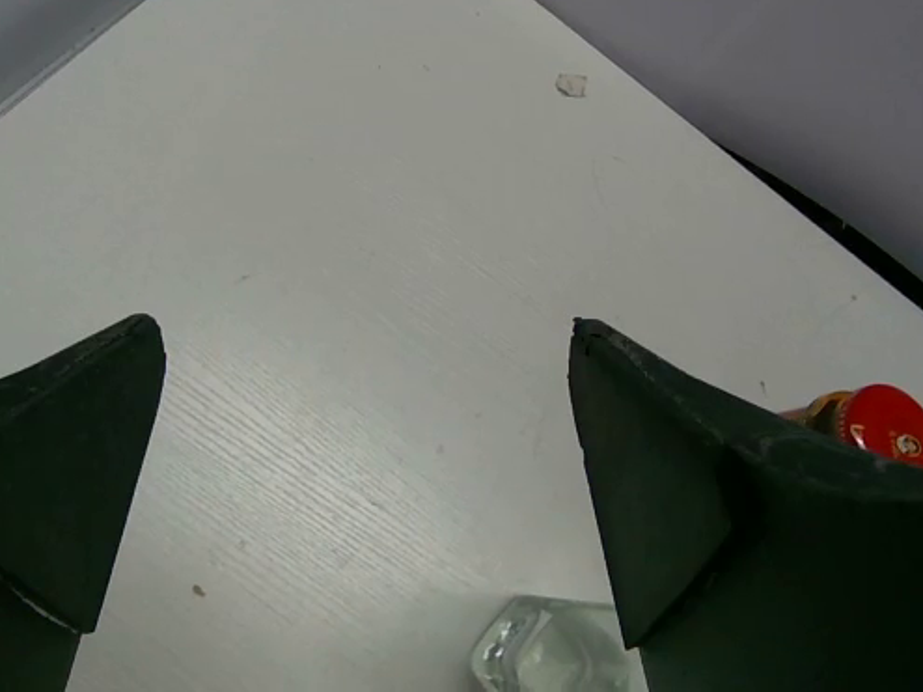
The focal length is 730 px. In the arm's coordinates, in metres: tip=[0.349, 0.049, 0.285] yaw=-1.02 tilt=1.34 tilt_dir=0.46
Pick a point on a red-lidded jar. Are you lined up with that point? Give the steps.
Red-lidded jar: at (877, 420)
Going straight down, the gripper lands at: (193, 492)
Gap right in the picture ≈ 0.322 m
Gap up in the picture ≈ 0.035 m
Picture right, in the arm's axes = (cos(yaw), sin(yaw)) = (cos(-1.02), sin(-1.02)) = (0.523, -0.852)
Picture up, in the arm's axes = (-sin(yaw), cos(yaw)) = (0.852, 0.523)
Move = gap right × picture right + gap up × picture up = 0.322 × (0.523, -0.852) + 0.035 × (0.852, 0.523) = (0.198, -0.256) m
New position = tip + move = (0.349, 0.049) + (0.198, -0.256) = (0.547, -0.207) m
Distance to move = √(0.198² + (-0.256)²) = 0.324 m
Lined up (within 0.02 m)? 0.324 ≥ 0.02, so no
